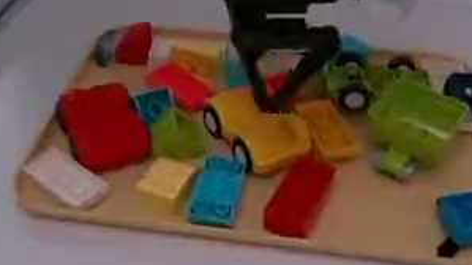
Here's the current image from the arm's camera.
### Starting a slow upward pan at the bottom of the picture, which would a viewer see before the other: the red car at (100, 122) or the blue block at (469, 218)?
the blue block

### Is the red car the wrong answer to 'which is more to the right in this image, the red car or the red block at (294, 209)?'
yes

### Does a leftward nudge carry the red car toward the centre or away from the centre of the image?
away from the centre

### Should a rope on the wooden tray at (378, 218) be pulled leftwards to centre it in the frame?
yes

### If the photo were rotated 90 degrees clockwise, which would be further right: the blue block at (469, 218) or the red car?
the red car

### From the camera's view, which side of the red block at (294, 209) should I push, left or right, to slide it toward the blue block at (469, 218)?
left

